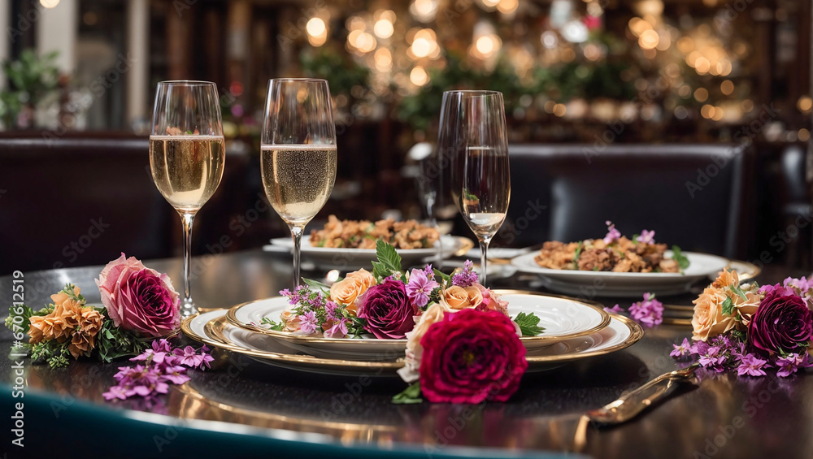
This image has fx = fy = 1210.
the champagne flute at column 187, row 155 how wide
In millimeters, please.

61

how long the gold-rimmed plate at column 386, row 365 in real life
In millimeters, please.

314

What's the depth of the champagne flute at column 187, row 155 in this frame (millimeters)?

979

